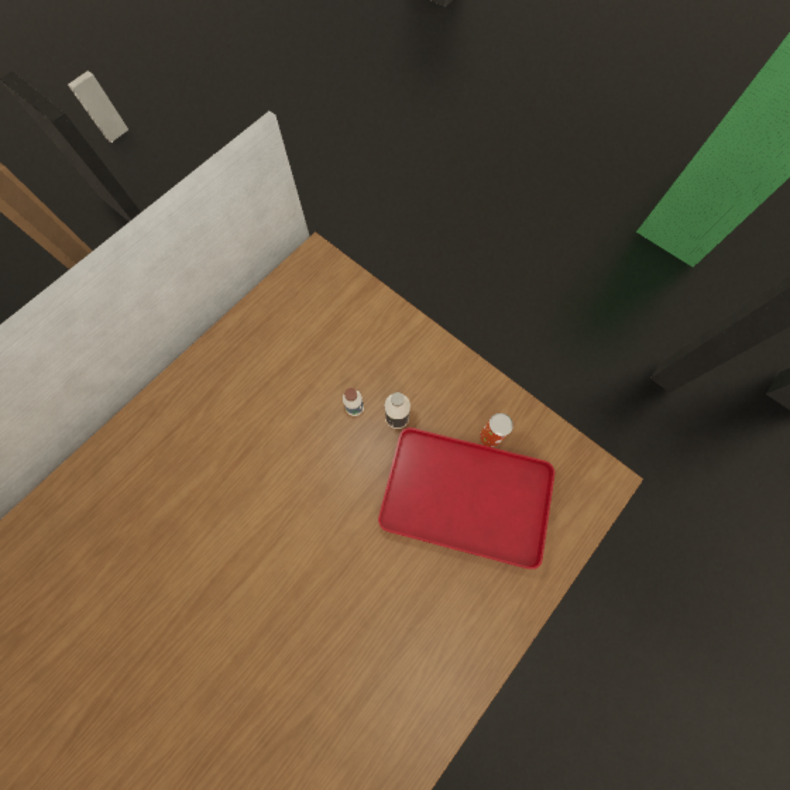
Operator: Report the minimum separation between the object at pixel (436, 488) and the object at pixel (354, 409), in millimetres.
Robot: 117 millimeters
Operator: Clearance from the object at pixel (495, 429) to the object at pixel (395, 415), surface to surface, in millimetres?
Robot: 184 millimeters
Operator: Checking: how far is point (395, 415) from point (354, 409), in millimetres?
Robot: 122 millimeters
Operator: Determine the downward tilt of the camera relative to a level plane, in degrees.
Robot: 72°
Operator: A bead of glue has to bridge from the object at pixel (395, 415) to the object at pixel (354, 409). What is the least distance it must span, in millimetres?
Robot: 61 millimeters
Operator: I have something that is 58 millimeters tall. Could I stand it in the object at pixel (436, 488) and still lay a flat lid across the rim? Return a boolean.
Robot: false
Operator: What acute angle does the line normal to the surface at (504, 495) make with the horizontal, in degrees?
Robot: 90°
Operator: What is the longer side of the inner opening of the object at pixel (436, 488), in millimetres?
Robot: 375 millimeters
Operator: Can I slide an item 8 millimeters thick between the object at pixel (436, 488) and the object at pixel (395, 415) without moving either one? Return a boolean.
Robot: true
